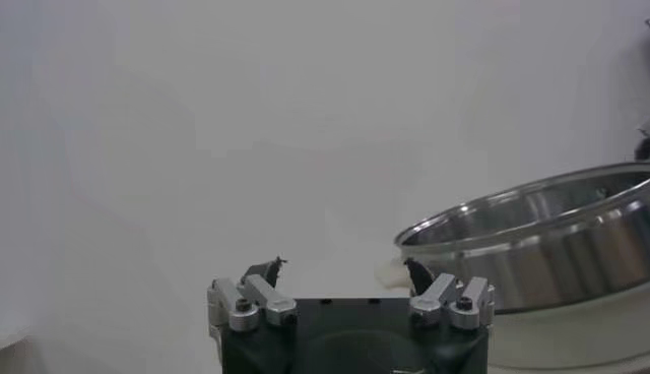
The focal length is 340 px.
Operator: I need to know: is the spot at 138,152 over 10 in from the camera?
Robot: Yes.
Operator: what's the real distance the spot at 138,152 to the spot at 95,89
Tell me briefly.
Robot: About 6 in, straight-line.
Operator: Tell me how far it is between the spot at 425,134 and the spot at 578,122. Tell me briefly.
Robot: 15 in
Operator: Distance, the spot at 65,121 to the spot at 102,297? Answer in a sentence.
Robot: My estimate is 13 in.
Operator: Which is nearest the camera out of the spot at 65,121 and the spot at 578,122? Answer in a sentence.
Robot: The spot at 65,121 is closest.
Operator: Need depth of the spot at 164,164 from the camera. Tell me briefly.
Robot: Roughly 25 in from the viewpoint.
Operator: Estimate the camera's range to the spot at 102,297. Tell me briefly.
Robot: Around 25 in.
